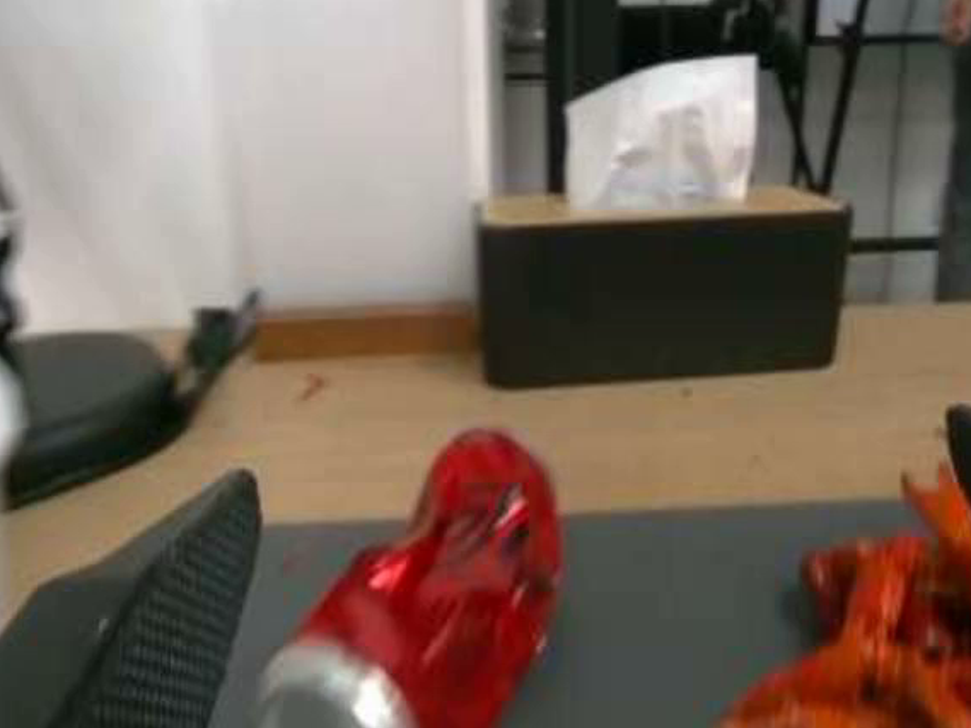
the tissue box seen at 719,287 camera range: 51 centimeters
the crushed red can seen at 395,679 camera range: 22 centimeters
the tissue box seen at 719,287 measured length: 22 centimeters
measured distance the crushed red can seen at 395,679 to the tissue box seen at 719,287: 34 centimeters
